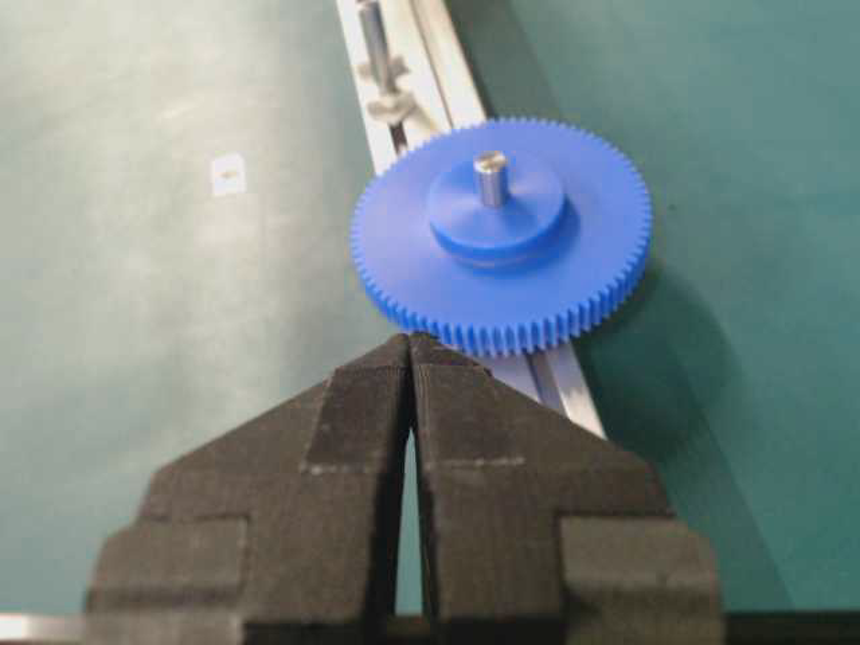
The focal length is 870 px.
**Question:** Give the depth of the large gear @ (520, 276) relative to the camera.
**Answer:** It's about 33.2 cm away.

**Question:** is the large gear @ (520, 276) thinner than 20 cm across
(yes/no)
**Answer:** yes

